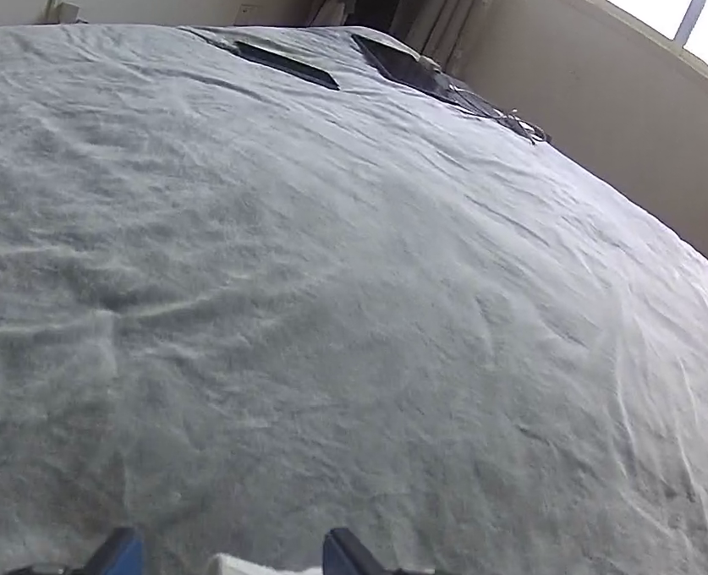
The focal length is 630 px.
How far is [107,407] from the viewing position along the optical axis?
23.5cm

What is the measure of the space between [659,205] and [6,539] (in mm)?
2460

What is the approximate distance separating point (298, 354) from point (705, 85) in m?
2.37

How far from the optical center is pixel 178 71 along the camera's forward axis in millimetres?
651

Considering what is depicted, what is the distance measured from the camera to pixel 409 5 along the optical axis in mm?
2257

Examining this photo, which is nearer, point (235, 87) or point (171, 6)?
point (235, 87)

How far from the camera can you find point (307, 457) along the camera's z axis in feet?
0.86

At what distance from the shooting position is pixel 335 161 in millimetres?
602

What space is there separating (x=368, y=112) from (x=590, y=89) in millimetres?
1693

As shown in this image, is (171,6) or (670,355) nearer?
(670,355)

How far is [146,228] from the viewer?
35.8 centimetres

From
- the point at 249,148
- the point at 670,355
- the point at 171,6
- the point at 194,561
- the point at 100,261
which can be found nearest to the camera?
the point at 194,561

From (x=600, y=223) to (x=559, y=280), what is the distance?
38.7 centimetres

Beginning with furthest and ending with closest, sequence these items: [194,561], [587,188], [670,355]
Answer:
1. [587,188]
2. [670,355]
3. [194,561]

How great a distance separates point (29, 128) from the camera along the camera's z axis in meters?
0.41

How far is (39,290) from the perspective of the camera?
0.904ft

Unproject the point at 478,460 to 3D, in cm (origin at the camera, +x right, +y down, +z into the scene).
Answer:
(6.6, 8.6, 31.4)

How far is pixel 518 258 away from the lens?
0.61m

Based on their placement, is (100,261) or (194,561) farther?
(100,261)

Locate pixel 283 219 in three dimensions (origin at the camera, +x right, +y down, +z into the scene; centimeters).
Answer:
(-4.8, -4.8, 44.1)

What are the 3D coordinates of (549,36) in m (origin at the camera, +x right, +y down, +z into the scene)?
(0.766, -0.959, 2.201)

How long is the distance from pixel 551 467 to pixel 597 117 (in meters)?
2.19

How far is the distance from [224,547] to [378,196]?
41.0cm
